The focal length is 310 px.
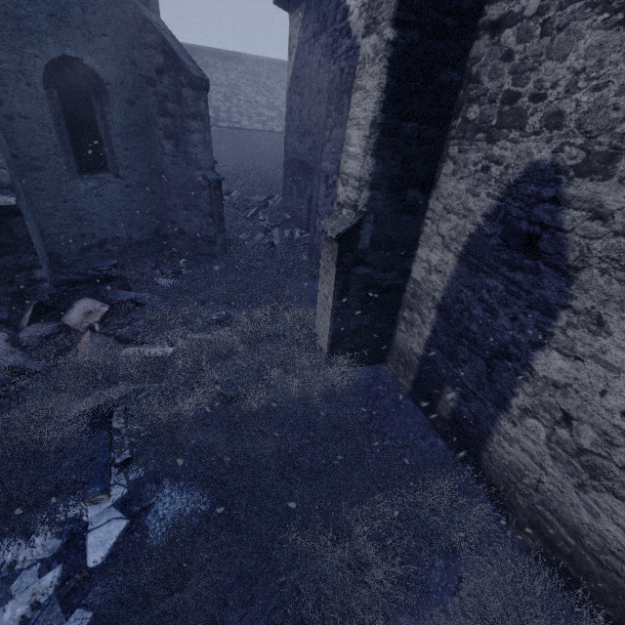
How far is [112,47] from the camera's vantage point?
5.64 metres

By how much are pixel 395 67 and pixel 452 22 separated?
678 millimetres

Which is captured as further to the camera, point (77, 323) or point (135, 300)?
point (135, 300)

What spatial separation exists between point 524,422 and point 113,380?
4869 mm

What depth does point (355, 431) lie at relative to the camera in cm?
373

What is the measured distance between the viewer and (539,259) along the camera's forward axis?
109 inches

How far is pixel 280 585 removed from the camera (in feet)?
8.11

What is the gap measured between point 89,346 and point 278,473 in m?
3.45

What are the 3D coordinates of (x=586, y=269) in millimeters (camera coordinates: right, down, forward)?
(2130, -338, 2430)

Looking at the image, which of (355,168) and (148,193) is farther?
(148,193)

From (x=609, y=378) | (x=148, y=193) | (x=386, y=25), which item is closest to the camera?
(x=609, y=378)

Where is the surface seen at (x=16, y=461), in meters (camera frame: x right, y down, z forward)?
(-2.93, 1.47, 3.09)

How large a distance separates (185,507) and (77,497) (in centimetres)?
99

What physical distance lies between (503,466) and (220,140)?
3219 cm

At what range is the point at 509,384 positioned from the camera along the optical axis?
3.15 m

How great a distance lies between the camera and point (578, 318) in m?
2.51

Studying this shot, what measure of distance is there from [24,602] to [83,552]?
0.42 meters

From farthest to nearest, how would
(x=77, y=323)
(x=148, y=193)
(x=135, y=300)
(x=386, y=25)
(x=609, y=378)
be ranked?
(x=148, y=193) > (x=135, y=300) > (x=77, y=323) > (x=386, y=25) > (x=609, y=378)

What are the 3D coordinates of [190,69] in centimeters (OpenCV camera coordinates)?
(-234, -467, 602)

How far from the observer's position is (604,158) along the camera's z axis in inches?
89.0

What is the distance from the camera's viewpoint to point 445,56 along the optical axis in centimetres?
323

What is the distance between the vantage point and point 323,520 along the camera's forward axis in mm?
2682

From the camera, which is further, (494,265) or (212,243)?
(212,243)
